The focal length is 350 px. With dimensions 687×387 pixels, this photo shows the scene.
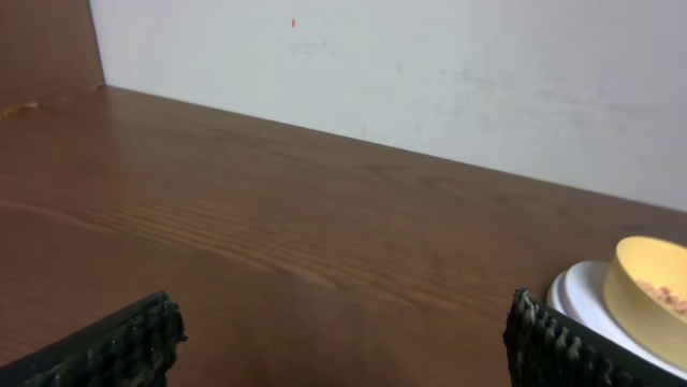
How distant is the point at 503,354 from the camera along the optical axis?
28.8cm

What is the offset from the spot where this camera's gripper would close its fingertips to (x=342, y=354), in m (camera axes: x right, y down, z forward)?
(-0.002, 0.088, 0.169)

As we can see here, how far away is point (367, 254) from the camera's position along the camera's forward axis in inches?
14.39

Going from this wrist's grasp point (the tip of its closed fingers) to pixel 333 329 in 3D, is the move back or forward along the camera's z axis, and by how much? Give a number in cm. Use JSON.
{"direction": "forward", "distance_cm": 18.6}

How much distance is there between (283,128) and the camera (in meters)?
0.609

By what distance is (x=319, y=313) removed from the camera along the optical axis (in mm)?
292

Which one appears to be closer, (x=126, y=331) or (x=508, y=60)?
(x=126, y=331)

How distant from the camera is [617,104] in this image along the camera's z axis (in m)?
0.524

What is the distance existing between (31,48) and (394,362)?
65.8 centimetres

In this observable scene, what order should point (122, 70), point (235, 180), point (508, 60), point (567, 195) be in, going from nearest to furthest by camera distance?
1. point (235, 180)
2. point (508, 60)
3. point (567, 195)
4. point (122, 70)

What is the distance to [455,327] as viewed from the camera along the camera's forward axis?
303mm

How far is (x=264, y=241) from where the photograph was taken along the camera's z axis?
0.357 meters

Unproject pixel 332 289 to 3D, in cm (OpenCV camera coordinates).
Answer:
(-1.3, 8.7, 31.8)

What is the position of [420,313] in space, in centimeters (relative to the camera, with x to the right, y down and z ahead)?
(6.5, 10.6, 31.0)

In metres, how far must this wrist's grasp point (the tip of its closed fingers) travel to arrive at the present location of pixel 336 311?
0.213

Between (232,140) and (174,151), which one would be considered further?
(232,140)

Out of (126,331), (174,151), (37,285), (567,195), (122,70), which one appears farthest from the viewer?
(122,70)

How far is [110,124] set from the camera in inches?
20.53

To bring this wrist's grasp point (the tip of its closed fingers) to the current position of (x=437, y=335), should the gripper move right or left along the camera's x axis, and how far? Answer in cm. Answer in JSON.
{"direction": "right", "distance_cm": 7.7}

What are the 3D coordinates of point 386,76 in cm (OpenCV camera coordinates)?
(6.5, -18.8, 56.0)

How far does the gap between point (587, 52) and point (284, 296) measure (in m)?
0.533

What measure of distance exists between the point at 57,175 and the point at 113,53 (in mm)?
335

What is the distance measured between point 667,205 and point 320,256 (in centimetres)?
61.9

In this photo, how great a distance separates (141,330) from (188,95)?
2.096 feet

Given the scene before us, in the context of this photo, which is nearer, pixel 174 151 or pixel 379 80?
pixel 174 151

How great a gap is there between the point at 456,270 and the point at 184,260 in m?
0.270

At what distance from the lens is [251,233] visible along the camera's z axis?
363 mm
